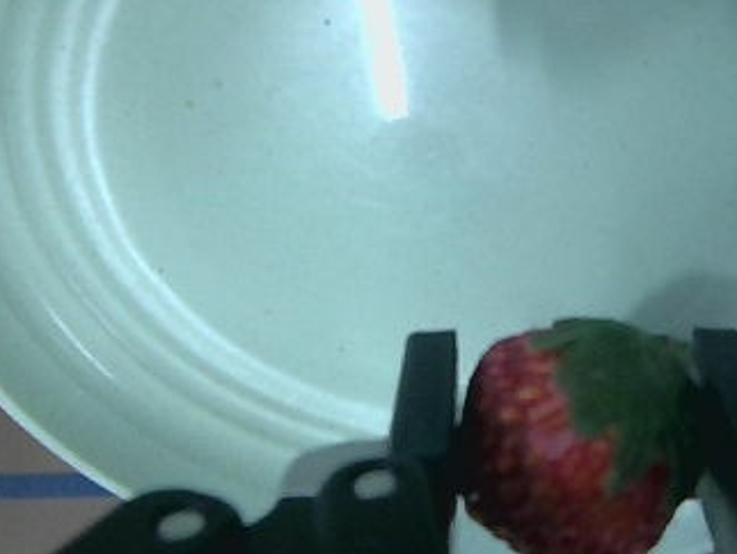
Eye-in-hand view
What is the depth value of the red strawberry at (577, 440), in mm? Leave out the unit. 137
What's the horizontal offset of the red strawberry at (577, 440) from the tool tip in this view, in mm? Leave out the unit. Positive means right. -1
